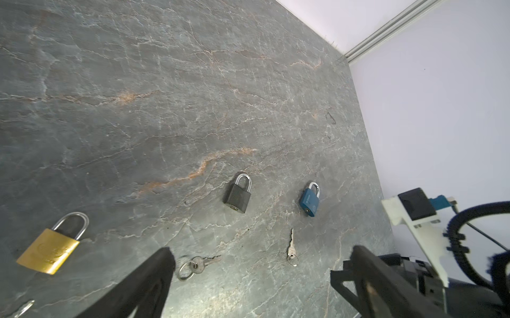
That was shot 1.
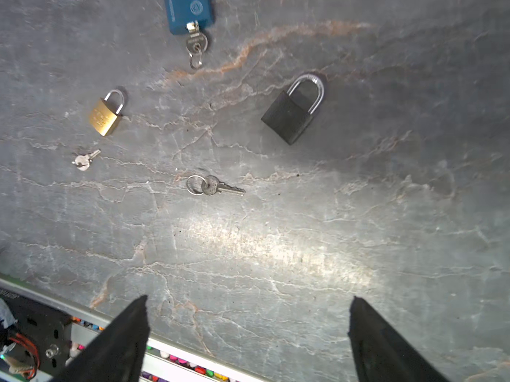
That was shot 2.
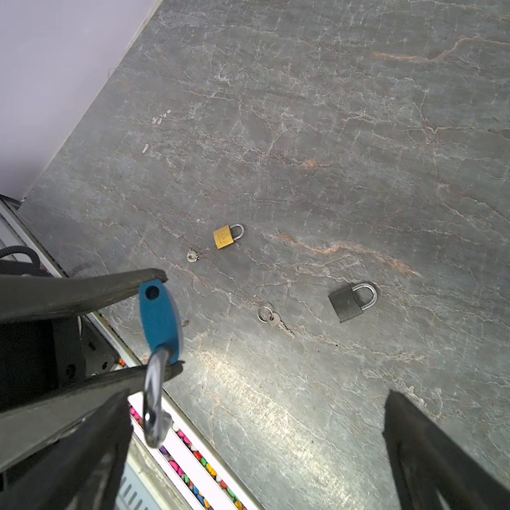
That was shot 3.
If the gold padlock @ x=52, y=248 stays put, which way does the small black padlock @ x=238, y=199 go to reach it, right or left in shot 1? Left.
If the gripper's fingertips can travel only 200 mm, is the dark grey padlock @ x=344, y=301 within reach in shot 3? No.
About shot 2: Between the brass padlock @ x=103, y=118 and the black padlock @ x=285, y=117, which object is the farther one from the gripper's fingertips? The brass padlock.
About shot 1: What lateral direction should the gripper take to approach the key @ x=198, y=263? Left.
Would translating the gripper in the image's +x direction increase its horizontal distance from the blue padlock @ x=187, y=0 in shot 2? Yes.
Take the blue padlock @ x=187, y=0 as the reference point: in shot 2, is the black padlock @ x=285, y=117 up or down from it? Down.
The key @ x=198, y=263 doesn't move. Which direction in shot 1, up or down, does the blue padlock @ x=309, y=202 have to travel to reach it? Down.
